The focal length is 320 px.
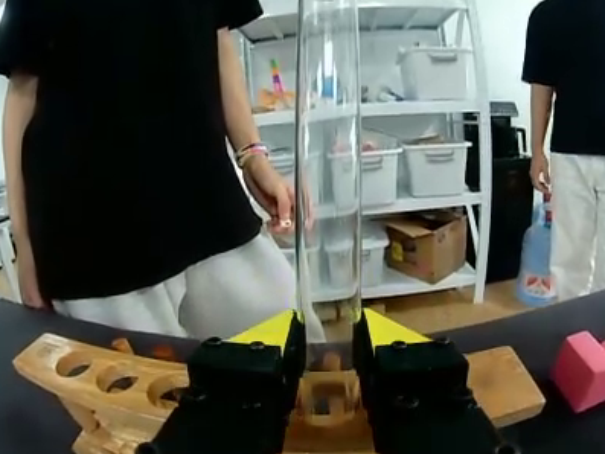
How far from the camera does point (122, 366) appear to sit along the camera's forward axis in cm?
12.1

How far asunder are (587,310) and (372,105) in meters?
1.170

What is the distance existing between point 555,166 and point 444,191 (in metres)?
0.539

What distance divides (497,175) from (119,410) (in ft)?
5.513

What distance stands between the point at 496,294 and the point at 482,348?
5.113ft

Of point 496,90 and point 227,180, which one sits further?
point 496,90

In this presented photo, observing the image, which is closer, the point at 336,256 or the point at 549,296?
the point at 336,256

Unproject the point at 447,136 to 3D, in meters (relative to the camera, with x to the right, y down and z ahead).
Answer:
(0.820, -0.512, 1.654)

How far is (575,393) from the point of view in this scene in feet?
0.412

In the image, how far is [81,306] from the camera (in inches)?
12.69

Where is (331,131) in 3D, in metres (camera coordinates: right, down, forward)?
(0.009, -0.032, 0.103)

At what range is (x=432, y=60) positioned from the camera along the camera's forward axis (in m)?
1.119

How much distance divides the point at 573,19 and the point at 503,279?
4.618 feet

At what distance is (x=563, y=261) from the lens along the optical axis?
83.7 cm

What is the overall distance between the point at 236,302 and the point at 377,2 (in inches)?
51.29

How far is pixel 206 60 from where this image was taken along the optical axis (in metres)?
0.396

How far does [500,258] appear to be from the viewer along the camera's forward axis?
150.7cm

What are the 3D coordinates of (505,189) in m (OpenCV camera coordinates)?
(1.020, -0.173, 1.394)

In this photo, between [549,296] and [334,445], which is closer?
[334,445]

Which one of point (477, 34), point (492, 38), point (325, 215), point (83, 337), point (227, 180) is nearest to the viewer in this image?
point (325, 215)

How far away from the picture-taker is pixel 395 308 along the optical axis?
5.103 feet

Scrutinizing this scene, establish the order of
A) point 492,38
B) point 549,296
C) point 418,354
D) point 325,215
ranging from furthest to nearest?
point 492,38, point 549,296, point 325,215, point 418,354

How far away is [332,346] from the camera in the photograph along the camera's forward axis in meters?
0.103
